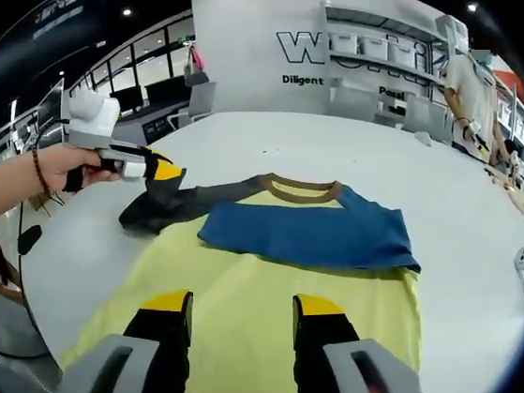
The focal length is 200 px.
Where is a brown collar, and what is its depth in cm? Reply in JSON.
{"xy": [334, 188], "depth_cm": 31.1}
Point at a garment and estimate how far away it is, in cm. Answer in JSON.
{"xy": [242, 355], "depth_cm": 13.7}
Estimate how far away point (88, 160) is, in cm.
19.6
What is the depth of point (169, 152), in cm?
57.9
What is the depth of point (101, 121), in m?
0.184
